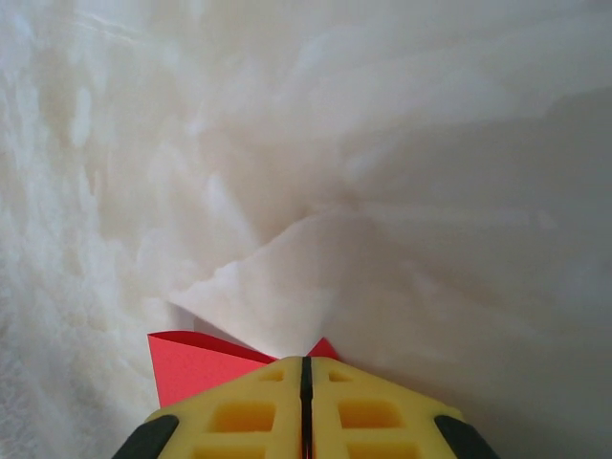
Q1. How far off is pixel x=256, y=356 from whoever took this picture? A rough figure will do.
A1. Around 11 centimeters

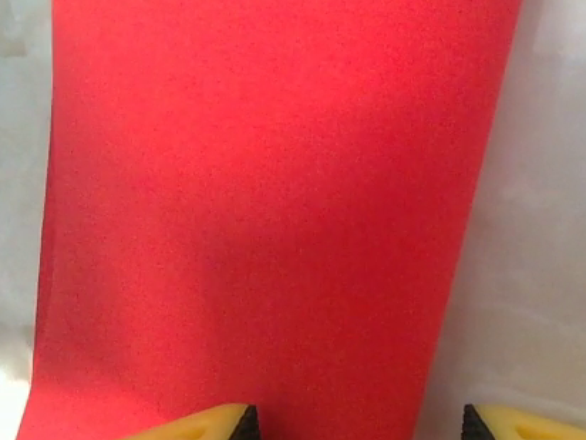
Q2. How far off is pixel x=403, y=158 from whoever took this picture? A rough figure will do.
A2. Around 9 centimeters

